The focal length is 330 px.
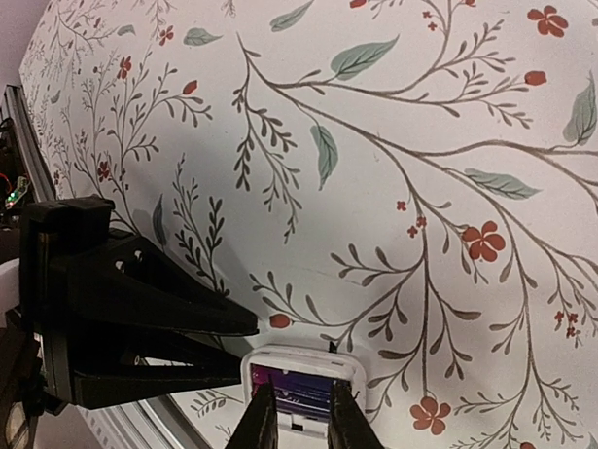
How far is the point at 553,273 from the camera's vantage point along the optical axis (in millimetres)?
95

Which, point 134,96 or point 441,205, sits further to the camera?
point 134,96

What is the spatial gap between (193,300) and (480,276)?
0.406ft

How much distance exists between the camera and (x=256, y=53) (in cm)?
15.0

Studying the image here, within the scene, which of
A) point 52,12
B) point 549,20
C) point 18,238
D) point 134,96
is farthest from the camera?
point 52,12

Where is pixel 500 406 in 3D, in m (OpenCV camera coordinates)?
(0.080, 0.072, 0.101)

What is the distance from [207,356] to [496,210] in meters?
0.14

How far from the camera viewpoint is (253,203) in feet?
0.49

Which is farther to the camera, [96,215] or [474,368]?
[96,215]

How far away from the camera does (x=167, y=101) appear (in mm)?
177

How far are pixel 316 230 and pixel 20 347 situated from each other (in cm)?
14.2

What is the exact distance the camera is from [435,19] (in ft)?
0.37

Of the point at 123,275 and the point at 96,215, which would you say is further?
the point at 96,215

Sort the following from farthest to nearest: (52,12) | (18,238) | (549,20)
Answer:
1. (52,12)
2. (18,238)
3. (549,20)

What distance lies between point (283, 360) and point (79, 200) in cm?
11.9

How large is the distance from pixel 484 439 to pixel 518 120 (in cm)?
12.7

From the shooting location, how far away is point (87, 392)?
0.11 metres

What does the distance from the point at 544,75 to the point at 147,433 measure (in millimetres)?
311

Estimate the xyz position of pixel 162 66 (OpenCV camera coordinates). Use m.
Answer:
(-0.086, -0.099, 0.181)

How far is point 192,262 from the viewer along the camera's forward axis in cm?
16.8

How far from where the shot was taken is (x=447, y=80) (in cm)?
11.2

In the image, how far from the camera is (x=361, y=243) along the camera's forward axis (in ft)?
0.42

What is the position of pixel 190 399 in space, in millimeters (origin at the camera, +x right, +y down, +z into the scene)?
(-65, 104, 172)
